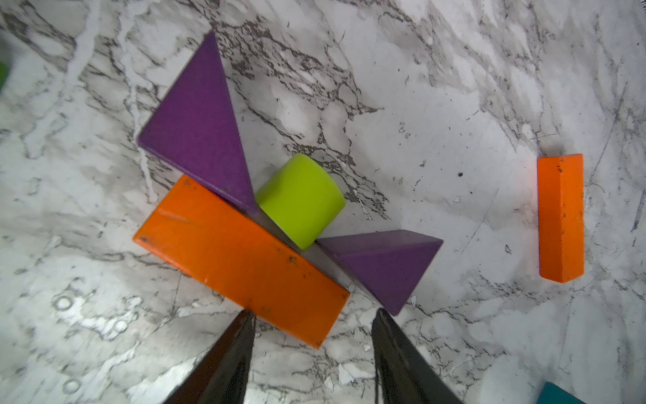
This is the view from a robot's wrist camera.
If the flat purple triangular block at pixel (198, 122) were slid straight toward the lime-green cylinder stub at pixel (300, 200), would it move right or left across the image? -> right
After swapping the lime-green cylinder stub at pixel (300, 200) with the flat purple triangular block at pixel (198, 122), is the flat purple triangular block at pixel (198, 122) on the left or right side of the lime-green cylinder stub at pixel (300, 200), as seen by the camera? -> right
